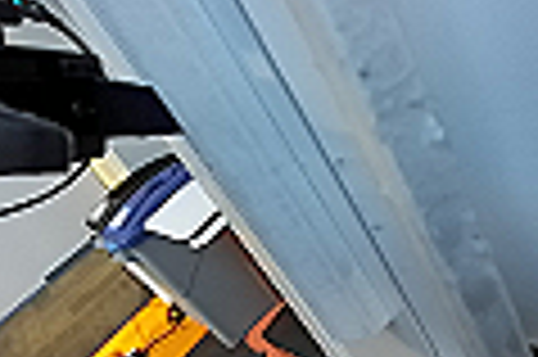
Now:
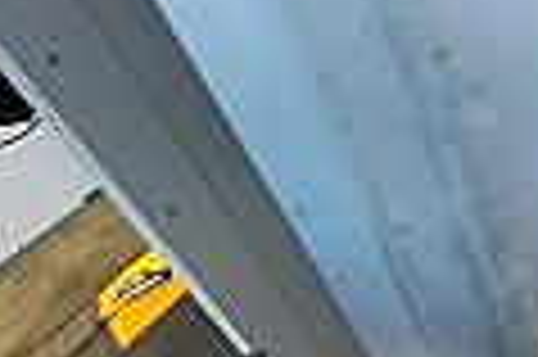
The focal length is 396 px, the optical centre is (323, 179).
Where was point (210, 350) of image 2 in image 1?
out of view
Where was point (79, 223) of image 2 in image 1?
[54, 294]
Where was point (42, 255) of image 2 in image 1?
[13, 333]
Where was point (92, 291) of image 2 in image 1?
out of view
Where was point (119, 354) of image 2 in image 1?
out of view
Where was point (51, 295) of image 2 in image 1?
out of view
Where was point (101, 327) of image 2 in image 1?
out of view
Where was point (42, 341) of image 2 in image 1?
out of view
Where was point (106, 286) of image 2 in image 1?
out of view
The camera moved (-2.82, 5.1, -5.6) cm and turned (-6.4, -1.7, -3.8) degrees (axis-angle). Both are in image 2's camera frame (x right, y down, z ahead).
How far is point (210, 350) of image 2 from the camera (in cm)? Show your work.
Same point in image 1: out of view, so can't triangulate
Estimated depth ≈ 145.4 cm
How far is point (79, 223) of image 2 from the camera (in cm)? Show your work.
Same point in image 1: (54, 294)
Lens distortion: small
With the camera's turn undone = (54, 294) rotated by (6.4, 1.7, 3.8) degrees = (71, 229)
Shift in x = 71 - 79 = -8 px, too small to triangulate
Estimated depth ≈ 286.0 cm
